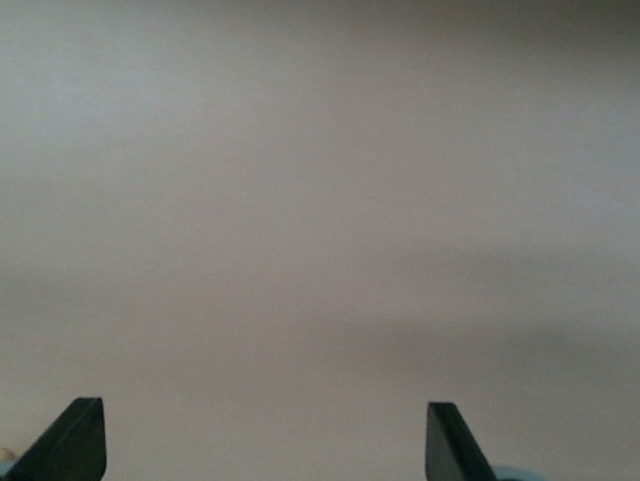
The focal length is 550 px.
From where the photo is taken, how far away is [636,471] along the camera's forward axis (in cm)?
54.6

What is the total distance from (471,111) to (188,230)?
10.98 inches

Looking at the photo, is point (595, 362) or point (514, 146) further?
point (595, 362)

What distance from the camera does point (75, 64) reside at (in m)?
0.477

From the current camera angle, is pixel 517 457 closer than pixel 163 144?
No

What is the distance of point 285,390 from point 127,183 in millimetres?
243

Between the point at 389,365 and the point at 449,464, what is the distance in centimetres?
40.6

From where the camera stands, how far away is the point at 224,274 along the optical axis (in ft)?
1.669

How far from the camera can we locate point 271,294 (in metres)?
0.512

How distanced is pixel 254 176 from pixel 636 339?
0.389m

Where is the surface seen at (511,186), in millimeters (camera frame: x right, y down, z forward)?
(174, -49, 501)

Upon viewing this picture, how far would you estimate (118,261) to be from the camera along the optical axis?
505 mm

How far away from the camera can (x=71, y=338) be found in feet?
1.691

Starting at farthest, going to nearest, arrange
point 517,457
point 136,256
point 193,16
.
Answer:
point 517,457 > point 136,256 > point 193,16

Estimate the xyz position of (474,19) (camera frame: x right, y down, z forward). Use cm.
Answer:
(13.7, -19.6, 47.8)

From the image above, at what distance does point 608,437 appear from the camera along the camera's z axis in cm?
54.0

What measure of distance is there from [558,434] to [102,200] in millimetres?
484

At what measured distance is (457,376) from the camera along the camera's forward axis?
528mm

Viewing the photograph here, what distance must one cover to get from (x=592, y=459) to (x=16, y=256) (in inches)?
22.87

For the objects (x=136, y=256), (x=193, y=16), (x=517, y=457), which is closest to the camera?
(x=193, y=16)

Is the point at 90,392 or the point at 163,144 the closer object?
the point at 163,144

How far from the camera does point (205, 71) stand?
0.480 meters

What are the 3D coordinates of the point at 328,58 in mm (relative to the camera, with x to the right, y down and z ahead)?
(7, -162, 481)
